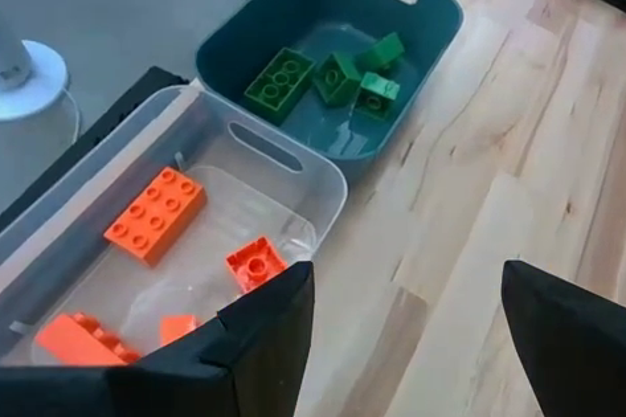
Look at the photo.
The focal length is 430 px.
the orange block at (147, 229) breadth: 3.8 cm
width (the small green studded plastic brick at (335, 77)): 4.1 cm
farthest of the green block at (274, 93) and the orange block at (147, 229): the green block
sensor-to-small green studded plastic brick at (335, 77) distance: 37.3 cm
